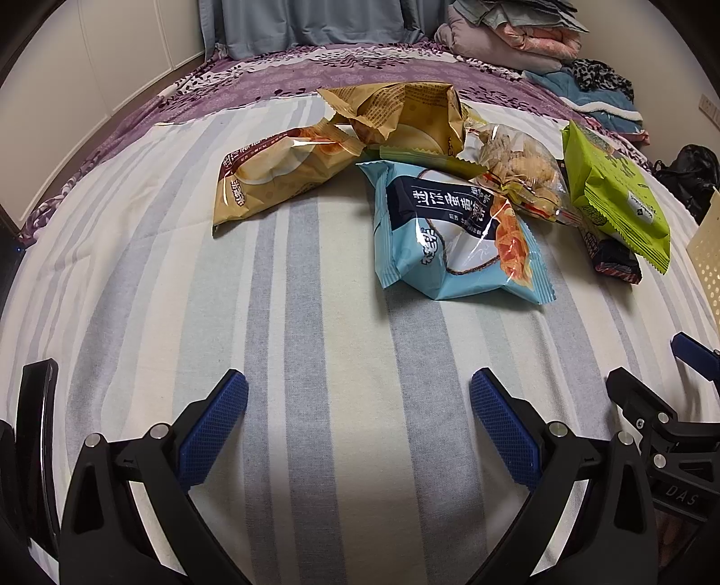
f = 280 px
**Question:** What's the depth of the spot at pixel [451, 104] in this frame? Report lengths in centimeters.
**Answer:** Around 13.5 cm.

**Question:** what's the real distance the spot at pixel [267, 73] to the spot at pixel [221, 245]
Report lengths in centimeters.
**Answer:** Estimated: 85.3 cm.

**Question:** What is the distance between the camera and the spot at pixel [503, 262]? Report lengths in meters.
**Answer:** It's roughly 0.124 m from the lens.

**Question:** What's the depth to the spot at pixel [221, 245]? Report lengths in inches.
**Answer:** It's 6.1 in away.

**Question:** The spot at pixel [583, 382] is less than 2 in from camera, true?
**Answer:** No.

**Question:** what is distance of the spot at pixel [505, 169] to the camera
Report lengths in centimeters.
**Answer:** It's roughly 14.3 cm from the lens.

